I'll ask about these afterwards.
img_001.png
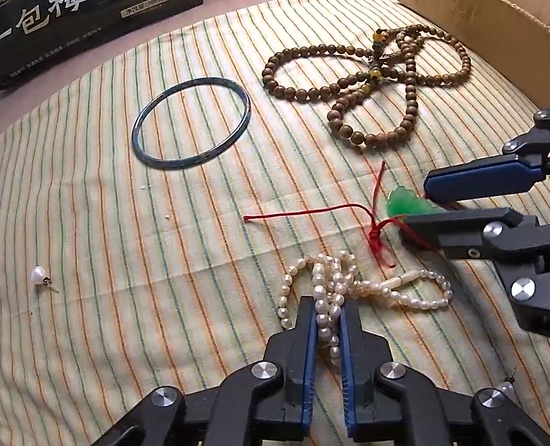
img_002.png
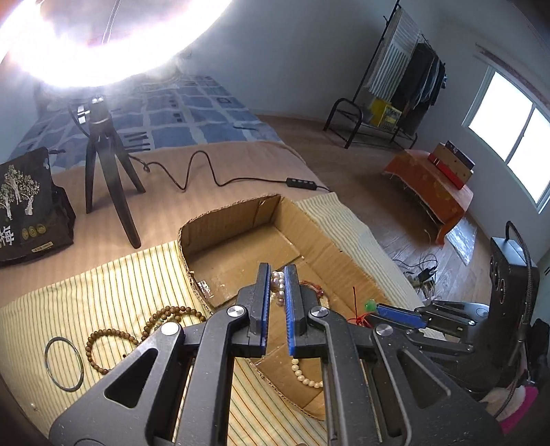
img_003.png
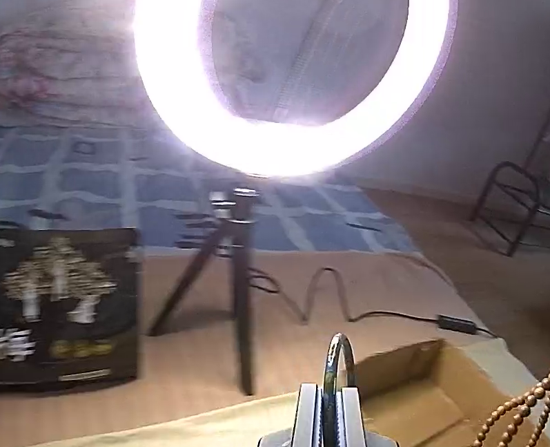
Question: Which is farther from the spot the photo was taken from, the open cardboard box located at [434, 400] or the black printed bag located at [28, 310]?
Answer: The open cardboard box.

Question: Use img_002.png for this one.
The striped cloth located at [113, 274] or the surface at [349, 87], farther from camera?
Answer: The surface at [349, 87].

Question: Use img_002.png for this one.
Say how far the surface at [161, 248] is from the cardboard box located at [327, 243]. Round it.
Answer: 23 cm.

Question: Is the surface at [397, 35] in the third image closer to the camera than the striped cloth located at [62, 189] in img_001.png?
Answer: No.

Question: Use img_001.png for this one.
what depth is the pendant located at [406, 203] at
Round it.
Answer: 14 cm.

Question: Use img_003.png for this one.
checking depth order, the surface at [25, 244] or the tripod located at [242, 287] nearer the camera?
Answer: The surface at [25, 244].

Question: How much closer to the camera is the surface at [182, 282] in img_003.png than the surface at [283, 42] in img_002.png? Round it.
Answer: 82 cm.

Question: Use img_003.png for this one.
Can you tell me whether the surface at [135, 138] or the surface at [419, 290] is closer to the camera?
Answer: The surface at [419, 290].

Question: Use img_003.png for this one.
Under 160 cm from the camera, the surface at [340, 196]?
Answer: Yes.

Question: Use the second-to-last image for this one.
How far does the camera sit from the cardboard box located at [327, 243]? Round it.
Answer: 28 cm.

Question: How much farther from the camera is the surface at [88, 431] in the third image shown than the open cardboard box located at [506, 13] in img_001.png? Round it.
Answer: 18 cm.

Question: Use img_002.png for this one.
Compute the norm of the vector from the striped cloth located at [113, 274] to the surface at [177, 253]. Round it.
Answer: 10 cm.

